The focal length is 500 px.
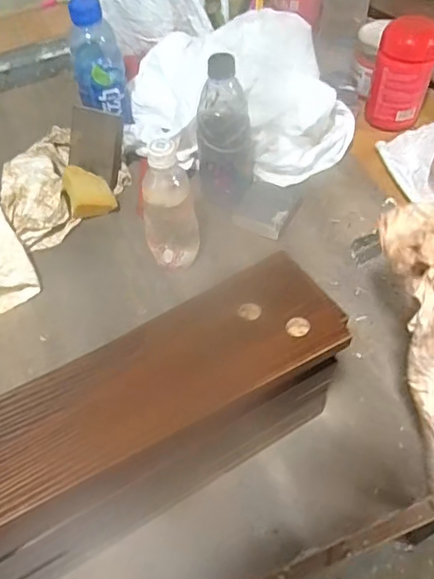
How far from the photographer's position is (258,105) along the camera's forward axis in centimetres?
74.1

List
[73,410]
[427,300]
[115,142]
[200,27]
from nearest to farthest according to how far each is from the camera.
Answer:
[73,410] < [427,300] < [115,142] < [200,27]

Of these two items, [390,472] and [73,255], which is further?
[73,255]

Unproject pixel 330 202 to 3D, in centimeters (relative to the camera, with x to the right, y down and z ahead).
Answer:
(16.2, -12.3, 74.0)

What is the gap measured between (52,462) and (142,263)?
391 mm

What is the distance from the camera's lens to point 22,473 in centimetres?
31.0

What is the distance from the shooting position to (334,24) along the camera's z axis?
840mm

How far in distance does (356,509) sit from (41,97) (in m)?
0.86

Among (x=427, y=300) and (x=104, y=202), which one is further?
(x=104, y=202)

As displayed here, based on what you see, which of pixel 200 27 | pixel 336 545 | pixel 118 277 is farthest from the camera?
pixel 200 27

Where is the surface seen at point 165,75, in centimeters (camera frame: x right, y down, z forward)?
(-7.9, -32.3, 80.1)

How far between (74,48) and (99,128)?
108 millimetres

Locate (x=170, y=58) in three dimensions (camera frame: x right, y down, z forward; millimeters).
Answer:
(-72, -348, 804)

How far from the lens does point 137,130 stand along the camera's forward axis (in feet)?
2.48

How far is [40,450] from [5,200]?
0.47 metres

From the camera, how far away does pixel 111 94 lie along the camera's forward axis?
0.74 metres

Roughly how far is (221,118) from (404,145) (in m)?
0.34

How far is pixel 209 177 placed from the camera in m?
0.70

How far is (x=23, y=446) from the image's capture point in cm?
32.0

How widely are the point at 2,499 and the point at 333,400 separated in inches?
14.42

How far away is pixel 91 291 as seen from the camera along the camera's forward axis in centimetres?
64.9

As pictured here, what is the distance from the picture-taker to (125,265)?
674 millimetres
